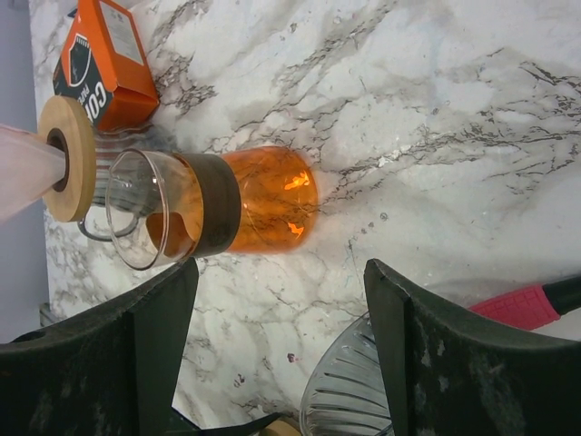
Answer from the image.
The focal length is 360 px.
- how far is the pink handle @ (531, 304) off the gripper centerline, left or right in metres?
- right: 0.127 metres
- Measure how far the orange carafe @ (272, 204) is from the gripper's fingertips. I need it in metres.
- approx. 0.105 metres
